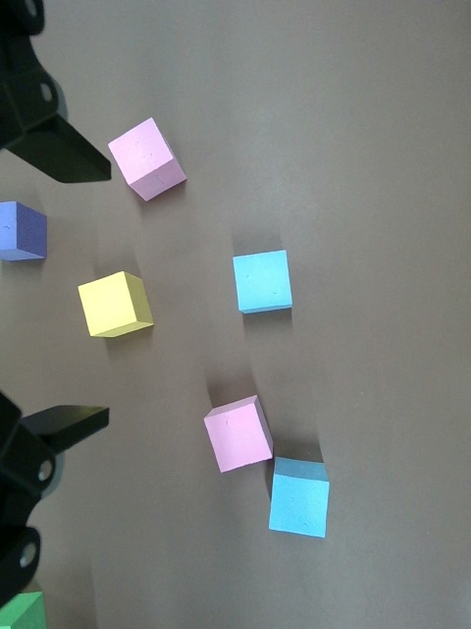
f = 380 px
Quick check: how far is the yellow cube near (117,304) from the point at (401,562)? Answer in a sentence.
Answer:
It comes to 449 mm.
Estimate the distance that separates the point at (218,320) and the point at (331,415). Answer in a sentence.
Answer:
They're about 180 mm apart.
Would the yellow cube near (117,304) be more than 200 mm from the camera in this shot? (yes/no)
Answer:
Yes.
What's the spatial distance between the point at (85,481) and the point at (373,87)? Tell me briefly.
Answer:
Close to 626 mm.
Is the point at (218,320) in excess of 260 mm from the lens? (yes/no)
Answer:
Yes.
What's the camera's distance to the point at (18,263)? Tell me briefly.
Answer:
Around 532 mm.
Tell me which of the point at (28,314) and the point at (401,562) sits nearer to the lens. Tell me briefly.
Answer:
The point at (401,562), I think.
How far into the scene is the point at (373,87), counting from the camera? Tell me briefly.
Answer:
471 mm, roughly.
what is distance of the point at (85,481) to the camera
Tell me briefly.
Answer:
502 mm, roughly.
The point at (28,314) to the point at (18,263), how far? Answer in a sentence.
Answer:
It's about 73 mm.
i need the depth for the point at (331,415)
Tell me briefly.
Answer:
Depth: 460 mm.
